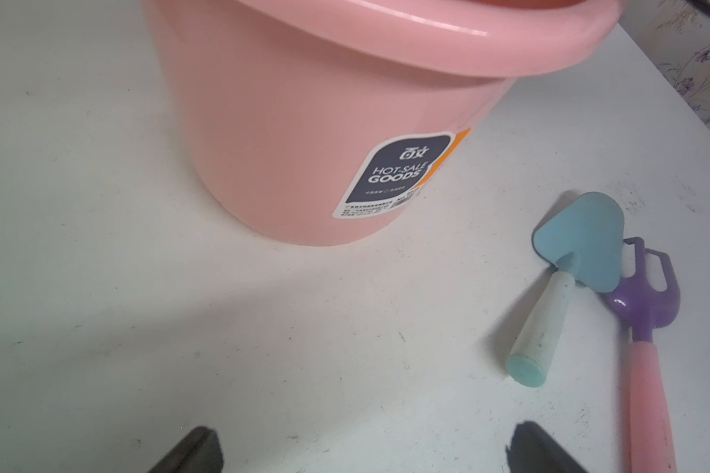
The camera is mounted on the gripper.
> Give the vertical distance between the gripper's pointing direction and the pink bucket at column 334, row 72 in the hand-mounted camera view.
8.1 centimeters up
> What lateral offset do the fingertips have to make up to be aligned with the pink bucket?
1.0 centimeters to the left
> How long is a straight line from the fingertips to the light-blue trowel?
29.8 centimeters
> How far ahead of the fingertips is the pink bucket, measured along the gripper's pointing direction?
5.5 centimeters
